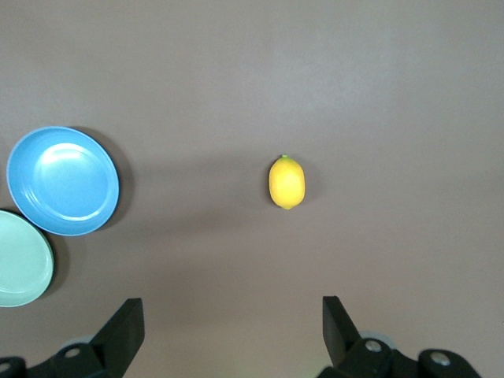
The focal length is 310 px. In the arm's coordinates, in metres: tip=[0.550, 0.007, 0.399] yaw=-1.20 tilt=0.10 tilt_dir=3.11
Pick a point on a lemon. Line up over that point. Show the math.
Lemon: pixel (286, 172)
Where the gripper would land: (254, 178)
Gap right in the image ~ 0.053 m
Gap up in the image ~ 0.019 m
Image right, in the arm's axes = (cos(yaw), sin(yaw)) = (cos(-1.20), sin(-1.20)) = (0.362, -0.932)
Image up, in the arm's axes = (-sin(yaw), cos(yaw)) = (0.932, 0.362)
Move = gap right * image right + gap up * image up = 0.053 * (0.362, -0.932) + 0.019 * (0.932, 0.362) = (0.037, -0.043) m
Target = tip + move = (0.550, 0.007) + (0.037, -0.043) = (0.587, -0.036) m
Distance to move = sqrt(0.037**2 + (-0.043)**2) = 0.057 m
Lined up before moving (within 0.02 m)? 0.057 >= 0.02, so no
